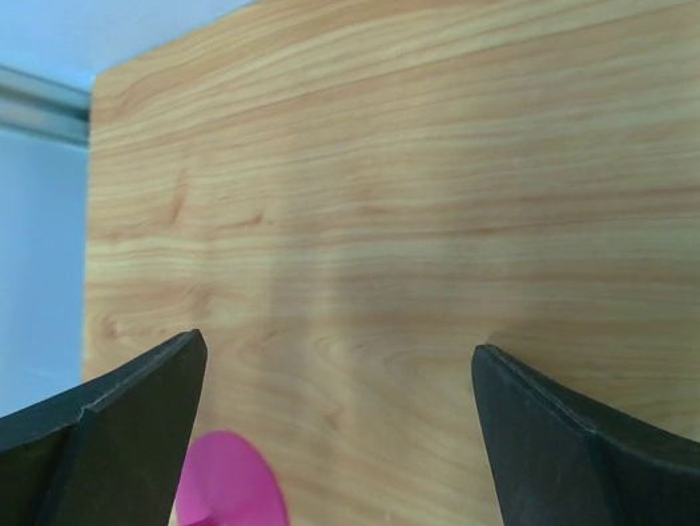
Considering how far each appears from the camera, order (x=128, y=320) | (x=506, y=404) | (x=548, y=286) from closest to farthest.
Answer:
(x=506, y=404)
(x=548, y=286)
(x=128, y=320)

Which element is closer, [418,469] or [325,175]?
[418,469]

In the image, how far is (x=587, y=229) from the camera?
0.454 feet

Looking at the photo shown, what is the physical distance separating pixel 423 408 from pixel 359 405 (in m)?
0.026

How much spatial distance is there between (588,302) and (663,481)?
0.081 m

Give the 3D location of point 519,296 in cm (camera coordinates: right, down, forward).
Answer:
(4.8, 1.0, 14.9)

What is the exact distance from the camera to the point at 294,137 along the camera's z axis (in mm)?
208

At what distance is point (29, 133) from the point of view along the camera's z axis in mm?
343

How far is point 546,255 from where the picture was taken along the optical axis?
0.474ft

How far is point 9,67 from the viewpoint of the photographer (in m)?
0.310

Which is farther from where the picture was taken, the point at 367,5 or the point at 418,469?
the point at 367,5

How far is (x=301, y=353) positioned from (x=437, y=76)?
110 mm

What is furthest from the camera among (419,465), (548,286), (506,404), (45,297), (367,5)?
(45,297)

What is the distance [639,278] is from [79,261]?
361 millimetres

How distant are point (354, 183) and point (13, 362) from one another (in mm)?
287

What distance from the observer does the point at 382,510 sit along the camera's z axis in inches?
6.82

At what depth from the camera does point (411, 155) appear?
17.4 centimetres

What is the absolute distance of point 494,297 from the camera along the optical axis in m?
0.153

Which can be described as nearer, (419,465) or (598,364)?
(598,364)

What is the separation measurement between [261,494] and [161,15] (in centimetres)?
21.9

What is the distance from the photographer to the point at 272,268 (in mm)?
213

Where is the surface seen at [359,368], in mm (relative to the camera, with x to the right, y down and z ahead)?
(3, 37, 183)

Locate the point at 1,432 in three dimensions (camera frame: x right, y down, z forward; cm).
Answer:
(-5.2, 2.5, 7.5)
